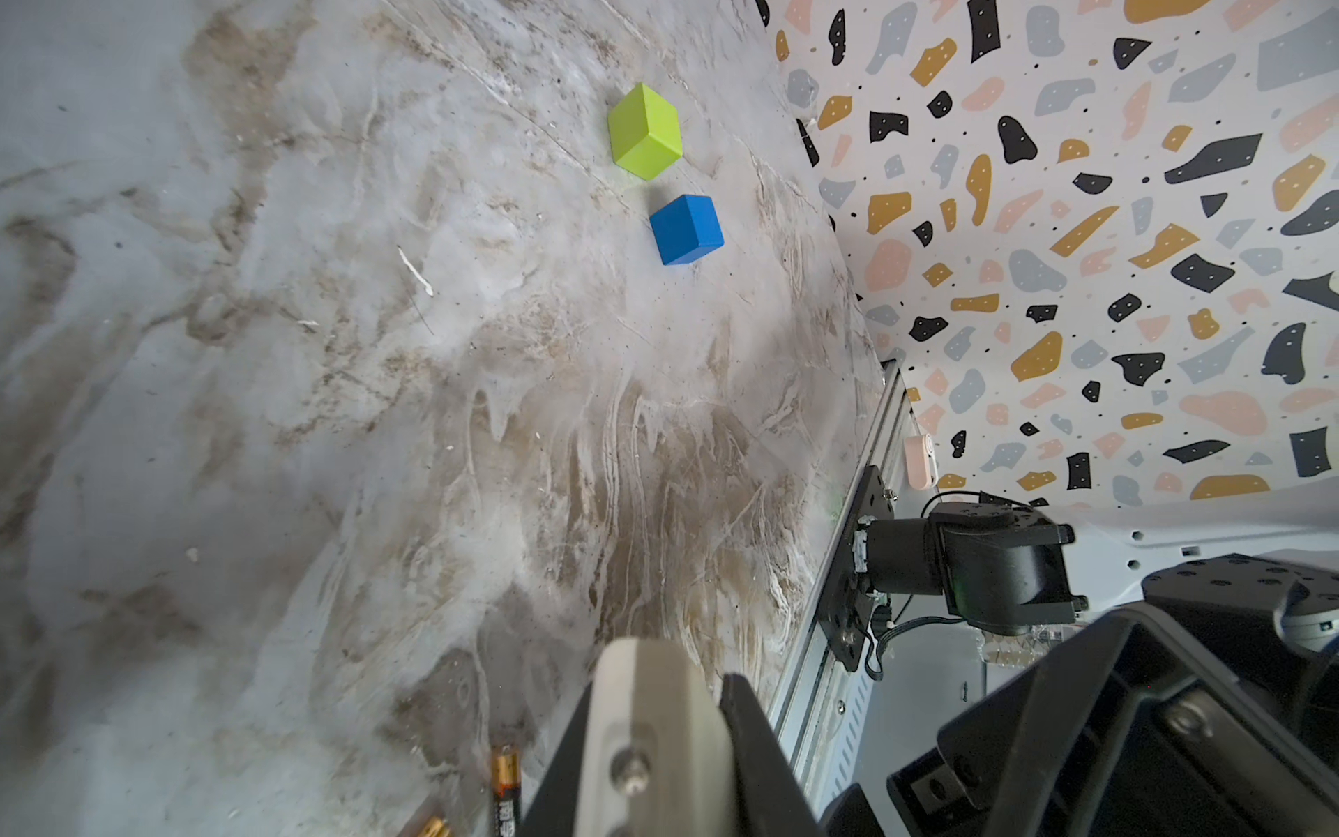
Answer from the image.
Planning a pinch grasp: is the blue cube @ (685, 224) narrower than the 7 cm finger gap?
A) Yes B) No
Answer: A)
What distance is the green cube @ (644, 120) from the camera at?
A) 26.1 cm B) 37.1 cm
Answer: A)
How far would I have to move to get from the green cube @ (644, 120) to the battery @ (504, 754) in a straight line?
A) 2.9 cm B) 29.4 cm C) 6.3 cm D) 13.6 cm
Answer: B)
